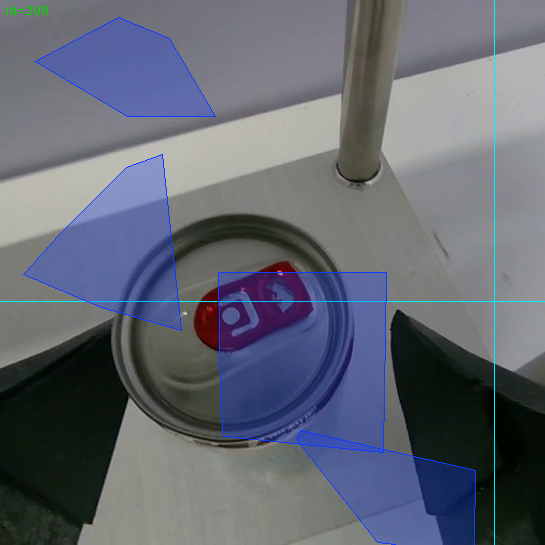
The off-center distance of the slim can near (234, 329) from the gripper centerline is 0.4 centimeters left.
